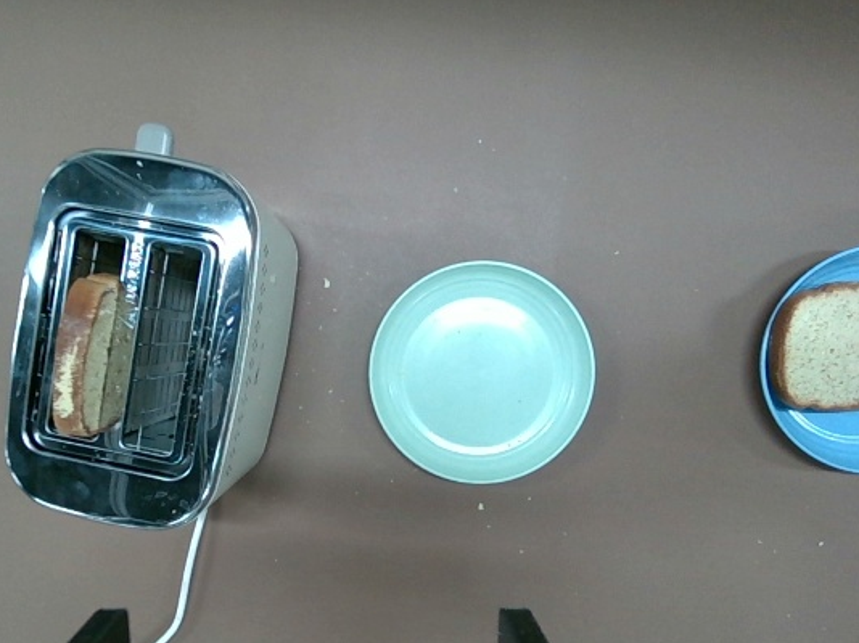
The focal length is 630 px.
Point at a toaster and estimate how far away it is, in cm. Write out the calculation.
Pixel: (201, 259)
Endpoints: (119, 522), (180, 159)
Apparent size = √((180 - 119)² + (522 - 159)²) = 368 px
Real size ≈ 24.3 cm
Depth = focal length · real size / apparent size = 630 · 24.3 / 368 = 41.6 cm
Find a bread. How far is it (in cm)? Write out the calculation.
Pixel: (817, 346)
Endpoints: (817, 288), (817, 409)
Apparent size = 409 - 288 = 121 px
Real size ≈ 10.2 cm
Depth = focal length · real size / apparent size = 630 · 10.2 / 121 = 53.1 cm
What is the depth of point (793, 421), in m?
0.546
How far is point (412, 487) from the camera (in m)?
0.590
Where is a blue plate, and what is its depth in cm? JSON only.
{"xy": [830, 436], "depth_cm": 54.8}
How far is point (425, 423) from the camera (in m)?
0.577
